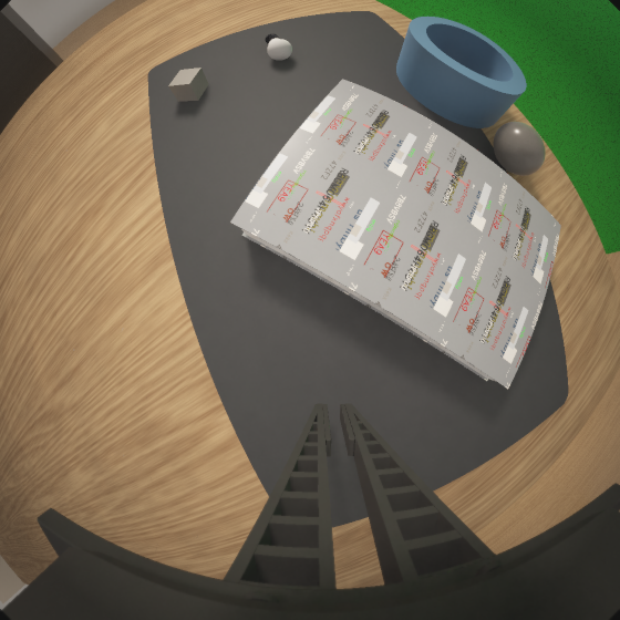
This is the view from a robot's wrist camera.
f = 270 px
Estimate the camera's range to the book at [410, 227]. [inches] 5.0 inches
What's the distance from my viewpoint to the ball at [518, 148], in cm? 11.9 centimeters
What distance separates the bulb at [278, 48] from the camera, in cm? 13.9 centimeters
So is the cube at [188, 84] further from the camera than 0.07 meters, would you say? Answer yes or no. yes
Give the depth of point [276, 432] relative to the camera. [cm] 15.0 centimeters
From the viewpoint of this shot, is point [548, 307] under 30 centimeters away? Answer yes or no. yes
